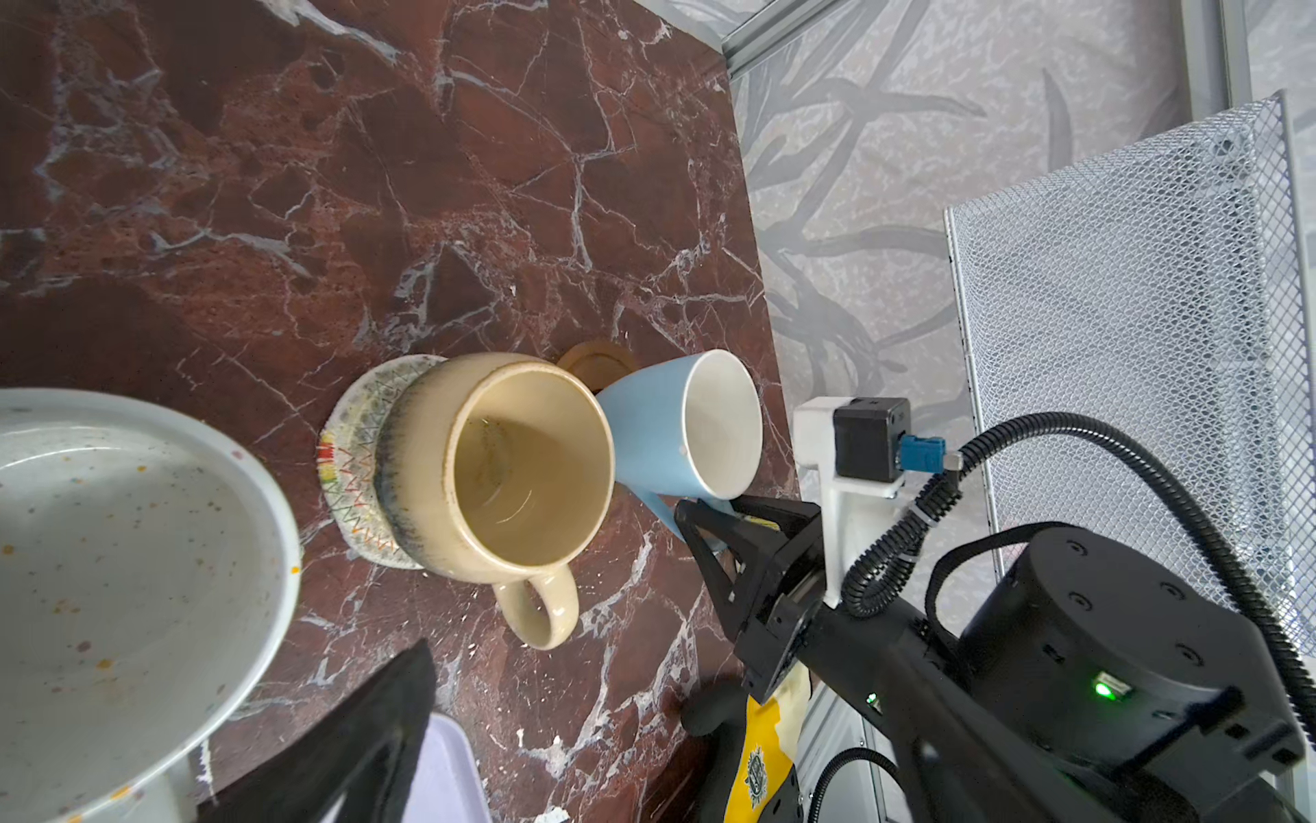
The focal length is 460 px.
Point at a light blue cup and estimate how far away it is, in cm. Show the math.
Position in the image: (683, 413)
Edges: (669, 362), (702, 498)
Size in the image = sqrt((702 - 669)**2 + (498 - 362)**2) = 140 px
True size ~ 7.8 cm
Distance = focal length * true size / size in the image = 460 * 7.8 / 140 = 25.6 cm
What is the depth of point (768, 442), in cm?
53.2
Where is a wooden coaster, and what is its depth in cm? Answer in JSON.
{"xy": [596, 361], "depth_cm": 34.0}
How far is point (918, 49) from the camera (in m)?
0.476
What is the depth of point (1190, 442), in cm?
39.9
